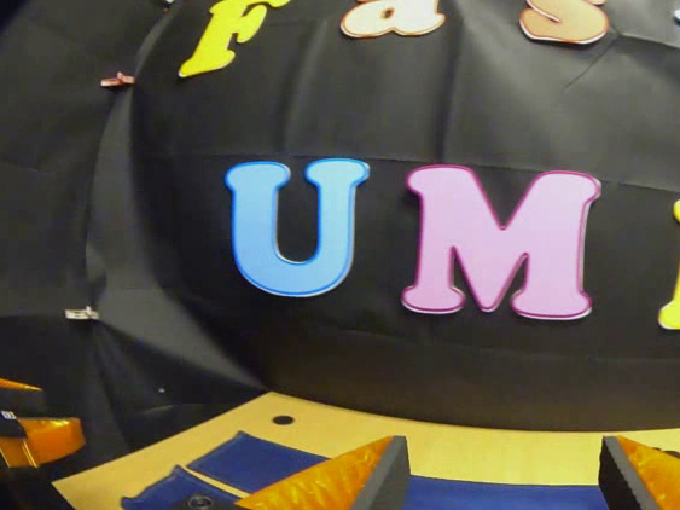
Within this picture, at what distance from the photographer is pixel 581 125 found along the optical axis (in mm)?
584

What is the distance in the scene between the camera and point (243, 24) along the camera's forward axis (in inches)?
35.57

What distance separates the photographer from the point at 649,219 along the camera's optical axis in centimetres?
53.6

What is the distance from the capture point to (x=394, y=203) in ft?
2.408

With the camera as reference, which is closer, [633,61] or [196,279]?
[633,61]

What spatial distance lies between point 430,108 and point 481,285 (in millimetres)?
408

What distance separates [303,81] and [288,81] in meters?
0.045

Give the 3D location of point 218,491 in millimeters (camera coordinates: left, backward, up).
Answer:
(256, -519, -422)

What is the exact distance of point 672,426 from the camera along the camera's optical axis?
0.543 metres

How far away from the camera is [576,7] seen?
0.583 metres

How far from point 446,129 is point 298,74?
38.8 centimetres

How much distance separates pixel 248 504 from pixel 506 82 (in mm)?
791

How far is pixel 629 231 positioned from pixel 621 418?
0.471 m

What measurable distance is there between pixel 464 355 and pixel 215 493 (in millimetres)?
565

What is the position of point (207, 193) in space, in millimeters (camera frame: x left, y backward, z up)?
(338, -906, 163)

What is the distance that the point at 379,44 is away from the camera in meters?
0.751

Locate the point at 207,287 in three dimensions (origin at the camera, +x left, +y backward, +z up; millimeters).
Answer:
(342, -934, -83)

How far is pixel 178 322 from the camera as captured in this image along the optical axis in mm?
956

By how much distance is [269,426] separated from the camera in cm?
77.3

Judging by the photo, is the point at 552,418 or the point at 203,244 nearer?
the point at 552,418
